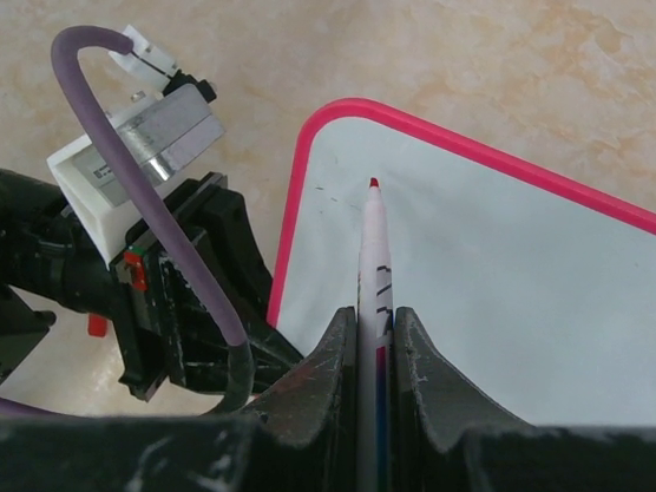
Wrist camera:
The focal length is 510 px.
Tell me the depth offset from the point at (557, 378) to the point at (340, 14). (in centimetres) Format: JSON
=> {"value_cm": 23}
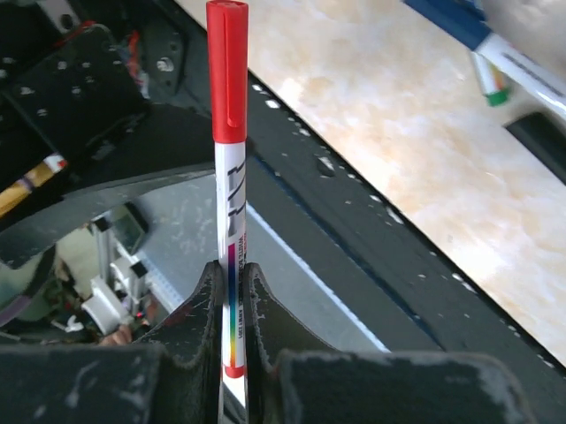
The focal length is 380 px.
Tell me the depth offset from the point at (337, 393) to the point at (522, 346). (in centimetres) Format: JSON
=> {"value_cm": 23}
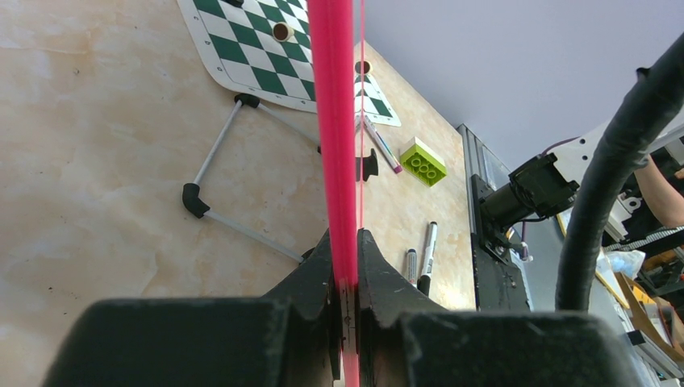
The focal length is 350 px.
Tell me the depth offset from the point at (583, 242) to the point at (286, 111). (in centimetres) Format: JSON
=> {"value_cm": 29}
